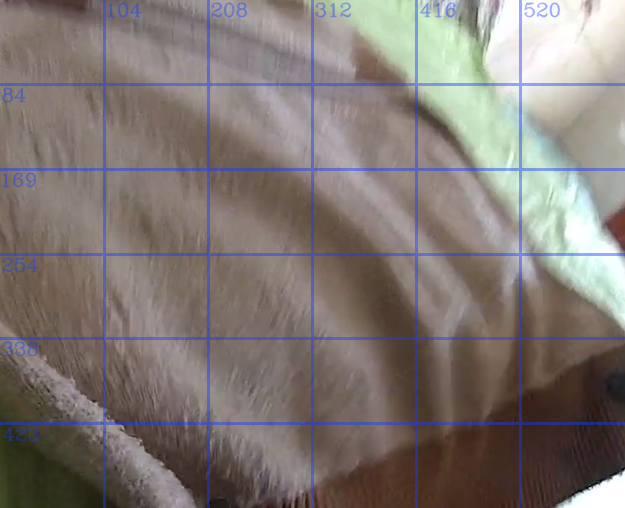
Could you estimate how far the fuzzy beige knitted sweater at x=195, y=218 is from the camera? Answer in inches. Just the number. 8.2
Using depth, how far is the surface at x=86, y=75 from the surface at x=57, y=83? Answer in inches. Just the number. 0.8
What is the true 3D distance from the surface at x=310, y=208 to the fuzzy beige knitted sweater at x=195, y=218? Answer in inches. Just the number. 2.6
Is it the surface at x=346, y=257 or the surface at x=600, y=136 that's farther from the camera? surface at x=600, y=136
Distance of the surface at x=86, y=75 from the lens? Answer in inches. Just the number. 8.9
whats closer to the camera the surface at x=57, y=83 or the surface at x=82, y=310 surface at x=82, y=310
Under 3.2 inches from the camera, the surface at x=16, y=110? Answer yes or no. No.
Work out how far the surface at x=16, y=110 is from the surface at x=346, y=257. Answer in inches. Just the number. 6.3
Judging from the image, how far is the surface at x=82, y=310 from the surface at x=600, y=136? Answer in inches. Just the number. 88.0
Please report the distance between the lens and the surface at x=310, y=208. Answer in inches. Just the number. 10.1
